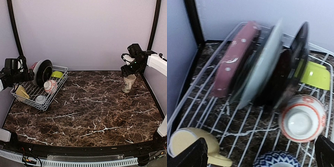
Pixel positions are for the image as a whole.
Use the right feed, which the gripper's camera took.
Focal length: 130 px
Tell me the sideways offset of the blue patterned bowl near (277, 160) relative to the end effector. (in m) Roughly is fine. It's 0.03 m to the right.
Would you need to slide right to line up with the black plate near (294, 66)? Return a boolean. True
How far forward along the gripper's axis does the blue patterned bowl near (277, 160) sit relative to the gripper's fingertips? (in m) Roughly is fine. Approximately 0.07 m.
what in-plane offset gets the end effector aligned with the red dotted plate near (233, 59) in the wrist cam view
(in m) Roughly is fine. Slide 0.04 m to the left and 0.03 m up.
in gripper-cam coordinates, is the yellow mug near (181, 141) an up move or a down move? Shift down, then it points at the yellow mug near (181, 141).
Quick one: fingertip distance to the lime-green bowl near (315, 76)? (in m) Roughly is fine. 0.23 m from the fingertips.
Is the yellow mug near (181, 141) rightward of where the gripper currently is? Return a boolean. False
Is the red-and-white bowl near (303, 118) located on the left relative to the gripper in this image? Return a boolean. False
